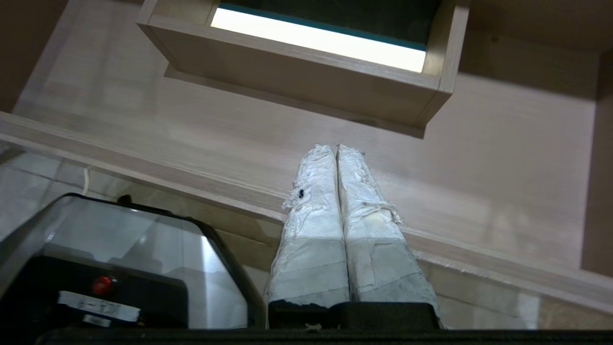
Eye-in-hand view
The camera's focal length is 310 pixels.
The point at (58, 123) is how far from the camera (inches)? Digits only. 20.3
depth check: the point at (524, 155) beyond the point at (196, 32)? Yes.
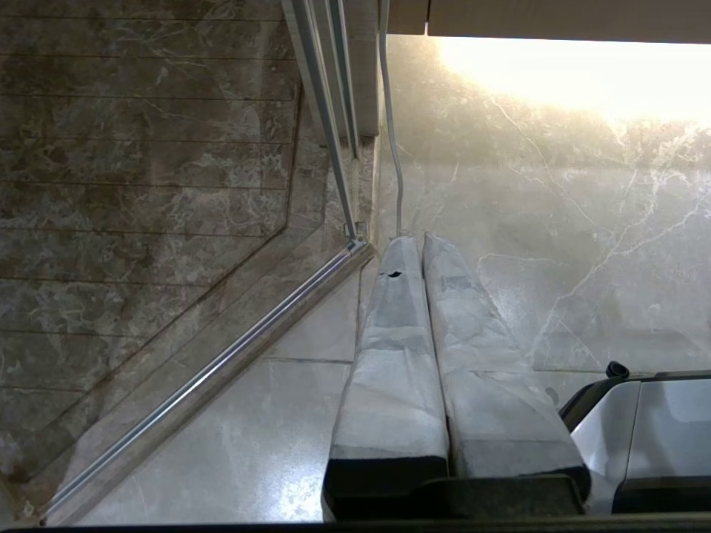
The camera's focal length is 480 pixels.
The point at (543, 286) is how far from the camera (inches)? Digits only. 28.4
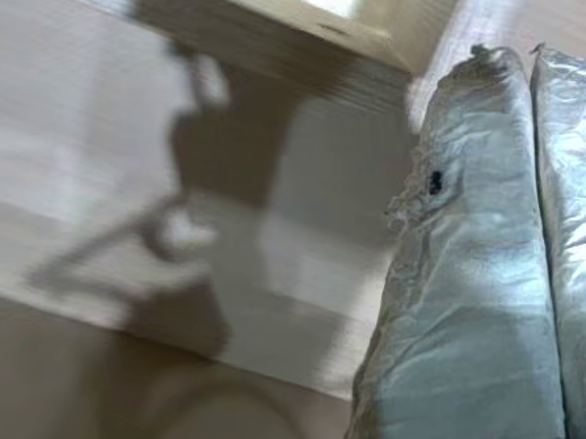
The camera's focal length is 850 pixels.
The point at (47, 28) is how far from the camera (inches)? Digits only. 15.7
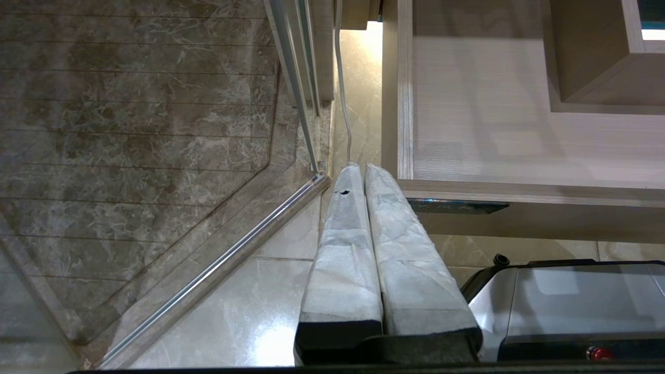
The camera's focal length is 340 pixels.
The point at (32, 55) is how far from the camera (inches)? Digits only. 32.8
